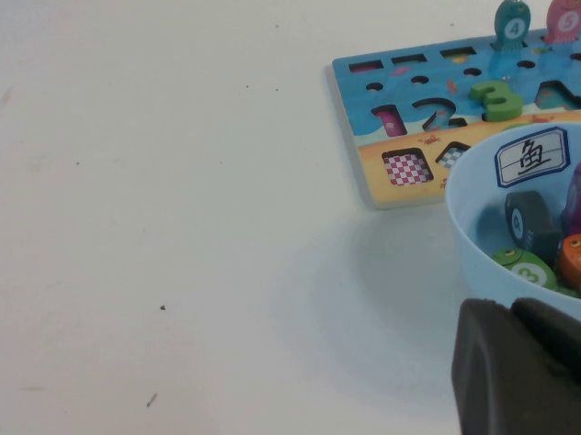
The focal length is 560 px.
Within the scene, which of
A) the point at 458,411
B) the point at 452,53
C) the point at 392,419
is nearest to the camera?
the point at 458,411

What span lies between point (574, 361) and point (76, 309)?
234 millimetres

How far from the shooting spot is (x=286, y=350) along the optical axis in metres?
0.244

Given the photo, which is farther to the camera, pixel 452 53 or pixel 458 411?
pixel 452 53

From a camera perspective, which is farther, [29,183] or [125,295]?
[29,183]

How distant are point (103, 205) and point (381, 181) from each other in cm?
16.2

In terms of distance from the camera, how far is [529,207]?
0.889 feet

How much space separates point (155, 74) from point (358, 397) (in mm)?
320

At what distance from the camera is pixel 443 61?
41.1 centimetres

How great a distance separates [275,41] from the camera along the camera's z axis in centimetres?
48.1

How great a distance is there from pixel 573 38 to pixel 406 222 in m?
0.225

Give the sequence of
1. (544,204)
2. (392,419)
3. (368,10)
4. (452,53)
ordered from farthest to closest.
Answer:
(368,10) → (452,53) → (544,204) → (392,419)

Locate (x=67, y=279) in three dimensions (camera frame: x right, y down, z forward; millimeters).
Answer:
(-113, 32, 283)

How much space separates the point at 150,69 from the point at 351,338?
305 millimetres

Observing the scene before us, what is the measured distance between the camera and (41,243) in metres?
0.304

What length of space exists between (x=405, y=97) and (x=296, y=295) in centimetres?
18.2

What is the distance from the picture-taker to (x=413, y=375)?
0.761 ft

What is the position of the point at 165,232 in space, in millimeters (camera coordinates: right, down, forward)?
(-68, 8, 305)

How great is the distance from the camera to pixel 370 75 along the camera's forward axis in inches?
15.98

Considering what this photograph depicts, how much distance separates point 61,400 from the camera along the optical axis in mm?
231

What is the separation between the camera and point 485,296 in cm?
23.3

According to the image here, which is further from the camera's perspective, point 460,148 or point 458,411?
point 460,148

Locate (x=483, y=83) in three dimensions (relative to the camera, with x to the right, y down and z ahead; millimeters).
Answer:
(127, -88, 372)
